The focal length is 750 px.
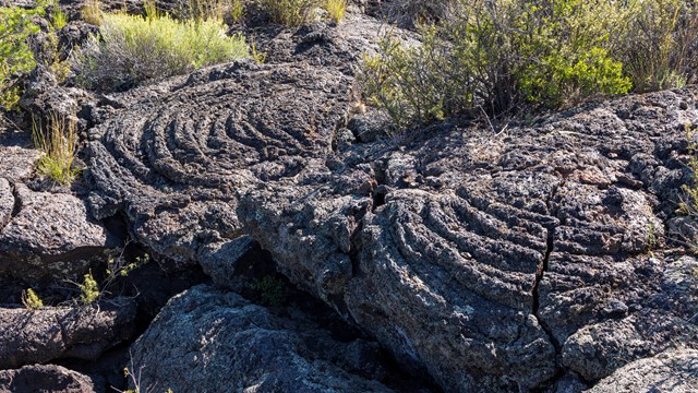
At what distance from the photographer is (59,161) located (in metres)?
5.81

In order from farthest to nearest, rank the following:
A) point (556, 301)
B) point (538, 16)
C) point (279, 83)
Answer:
point (279, 83) → point (538, 16) → point (556, 301)

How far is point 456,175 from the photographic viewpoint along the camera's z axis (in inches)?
178

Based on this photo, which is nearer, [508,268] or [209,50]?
[508,268]

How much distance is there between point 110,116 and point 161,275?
5.91ft

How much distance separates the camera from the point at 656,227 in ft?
12.7

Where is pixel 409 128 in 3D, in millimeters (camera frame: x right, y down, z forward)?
(435, -490, 5367)

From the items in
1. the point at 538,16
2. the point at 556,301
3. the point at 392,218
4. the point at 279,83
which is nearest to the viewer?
the point at 556,301

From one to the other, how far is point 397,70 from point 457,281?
224 cm

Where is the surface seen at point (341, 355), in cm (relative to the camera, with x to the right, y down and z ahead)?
(-4, 91, 427)

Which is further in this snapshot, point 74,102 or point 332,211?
point 74,102

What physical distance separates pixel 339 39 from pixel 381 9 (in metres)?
1.89

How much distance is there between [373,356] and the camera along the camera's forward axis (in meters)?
4.19

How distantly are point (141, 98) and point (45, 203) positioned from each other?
5.00 feet

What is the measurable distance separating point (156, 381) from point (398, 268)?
168cm

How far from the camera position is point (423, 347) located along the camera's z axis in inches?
155

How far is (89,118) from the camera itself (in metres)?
6.45

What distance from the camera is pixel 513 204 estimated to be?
13.5ft

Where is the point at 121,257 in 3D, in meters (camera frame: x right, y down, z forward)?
(-1.63, 0.43, 5.36)

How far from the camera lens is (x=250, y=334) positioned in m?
4.30

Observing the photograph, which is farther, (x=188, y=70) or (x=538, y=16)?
(x=188, y=70)

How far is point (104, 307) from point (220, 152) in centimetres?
141

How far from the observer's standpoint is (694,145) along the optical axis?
4.06 m
